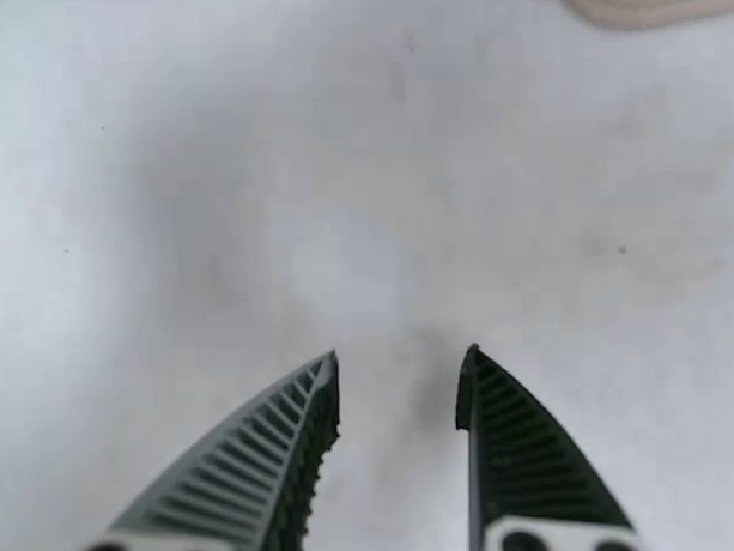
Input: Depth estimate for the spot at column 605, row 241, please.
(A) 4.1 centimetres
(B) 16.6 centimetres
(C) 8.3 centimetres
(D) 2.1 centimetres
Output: (B) 16.6 centimetres
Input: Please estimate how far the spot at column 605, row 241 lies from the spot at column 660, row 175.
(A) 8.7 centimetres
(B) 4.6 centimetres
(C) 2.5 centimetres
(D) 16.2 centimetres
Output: (C) 2.5 centimetres
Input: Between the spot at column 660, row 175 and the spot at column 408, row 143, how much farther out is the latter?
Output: 2.7 centimetres
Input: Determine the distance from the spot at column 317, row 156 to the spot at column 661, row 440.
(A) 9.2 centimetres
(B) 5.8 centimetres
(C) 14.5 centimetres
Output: (C) 14.5 centimetres
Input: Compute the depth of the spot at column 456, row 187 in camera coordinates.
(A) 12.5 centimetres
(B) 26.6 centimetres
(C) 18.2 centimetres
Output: (C) 18.2 centimetres
